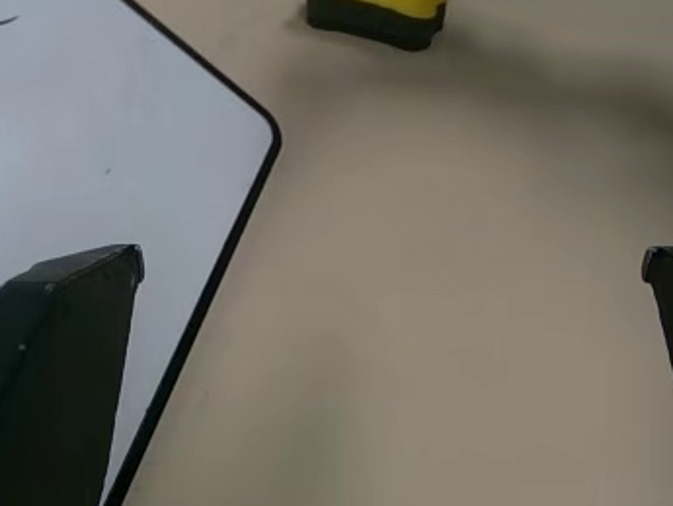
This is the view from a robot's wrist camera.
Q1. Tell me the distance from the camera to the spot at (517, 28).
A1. About 37.7 centimeters.

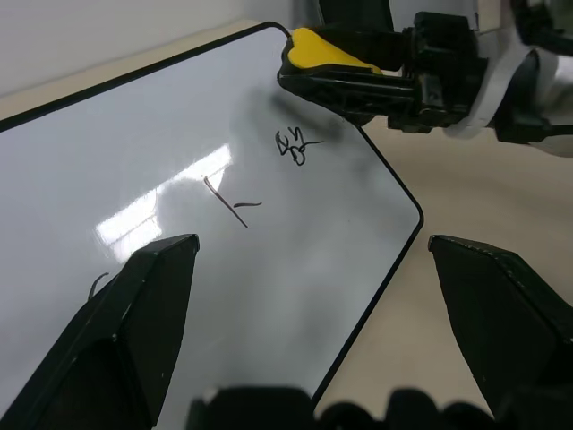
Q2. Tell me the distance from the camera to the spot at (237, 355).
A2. About 18.3 centimeters.

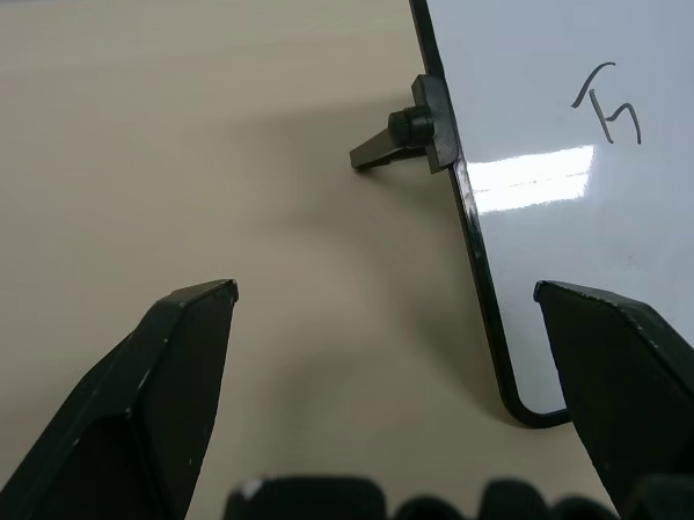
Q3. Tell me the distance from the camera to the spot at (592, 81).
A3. About 16.0 centimeters.

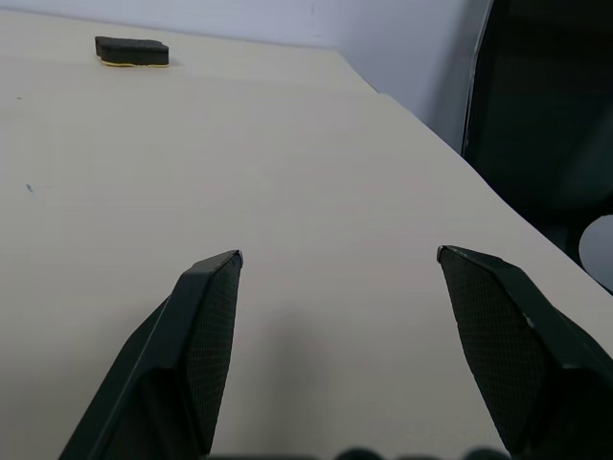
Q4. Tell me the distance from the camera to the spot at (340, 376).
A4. About 12.6 centimeters.

